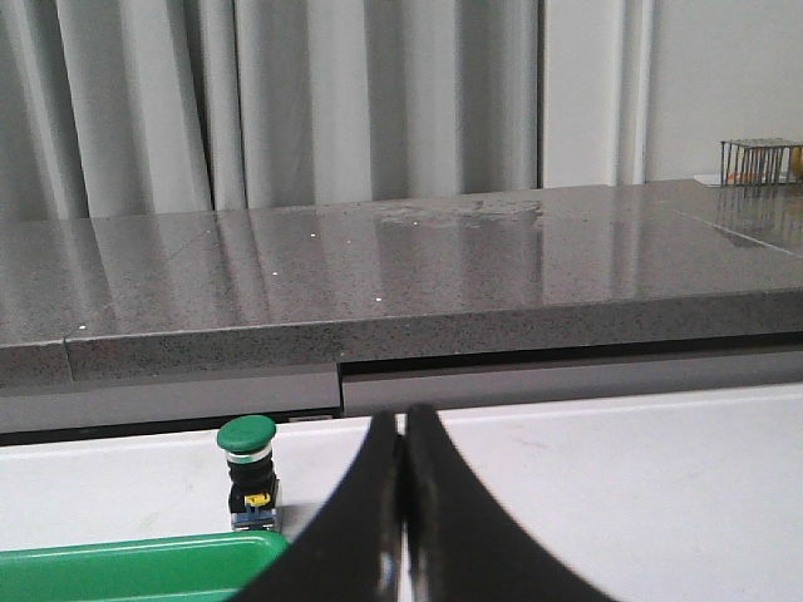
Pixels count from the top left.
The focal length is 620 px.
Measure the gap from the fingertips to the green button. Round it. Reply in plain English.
roughly 31 centimetres
